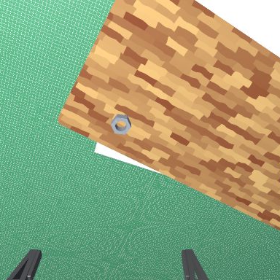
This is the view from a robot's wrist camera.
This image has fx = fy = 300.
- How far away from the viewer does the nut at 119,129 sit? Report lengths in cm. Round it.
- about 44 centimeters
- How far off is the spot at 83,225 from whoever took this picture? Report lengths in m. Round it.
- about 1.40 meters
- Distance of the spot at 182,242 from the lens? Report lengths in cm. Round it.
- about 146 centimeters
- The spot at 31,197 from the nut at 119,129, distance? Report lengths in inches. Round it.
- about 41 inches
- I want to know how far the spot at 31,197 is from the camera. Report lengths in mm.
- about 1327 millimeters
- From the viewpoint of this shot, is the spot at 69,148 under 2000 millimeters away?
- yes
